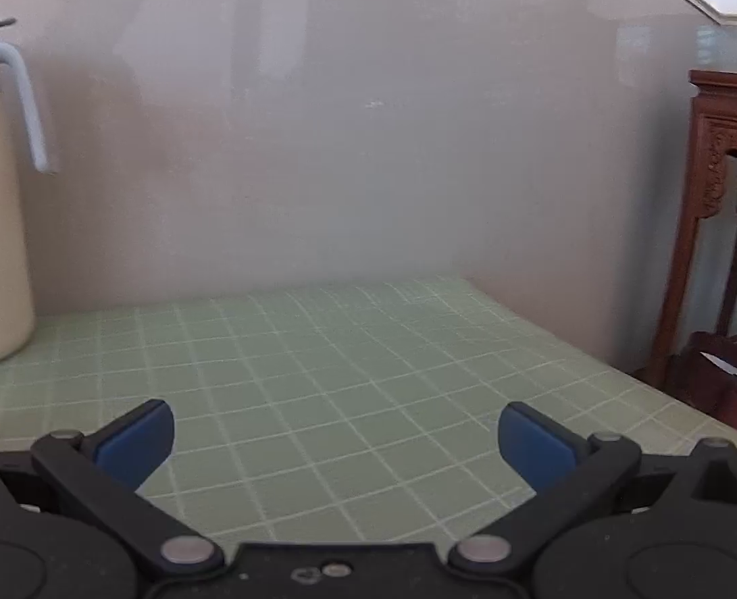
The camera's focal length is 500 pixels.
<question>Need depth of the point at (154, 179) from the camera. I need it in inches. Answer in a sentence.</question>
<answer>The range from the camera to the point at (154, 179) is 17.2 in.</answer>
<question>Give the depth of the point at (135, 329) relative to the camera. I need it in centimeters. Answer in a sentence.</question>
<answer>The estimated depth of the point at (135, 329) from the camera is 39.5 cm.</answer>
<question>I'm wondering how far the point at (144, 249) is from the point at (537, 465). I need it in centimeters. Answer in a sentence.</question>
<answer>The actual distance between the point at (537, 465) and the point at (144, 249) is close to 43.8 cm.</answer>
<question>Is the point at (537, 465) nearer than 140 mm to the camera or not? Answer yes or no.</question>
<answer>Yes.</answer>
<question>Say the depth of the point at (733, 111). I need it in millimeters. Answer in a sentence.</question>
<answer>From the lens, the point at (733, 111) is about 548 mm away.</answer>
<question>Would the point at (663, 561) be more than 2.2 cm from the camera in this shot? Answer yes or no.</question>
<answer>Yes.</answer>
